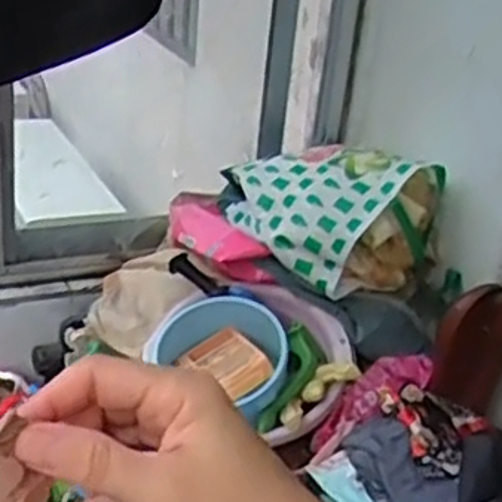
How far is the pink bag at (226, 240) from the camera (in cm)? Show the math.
Edge pixels: (168, 215), (274, 281)
Physical span ≈ 22.7 cm
Span in the image = √((274 − 168)² + (281 − 215)²) = 125 px
Focal length ≈ 890 px
Distance from the camera = focal length × physical span / span in the image = 890 × 22.7 / 125 = 161.6 cm
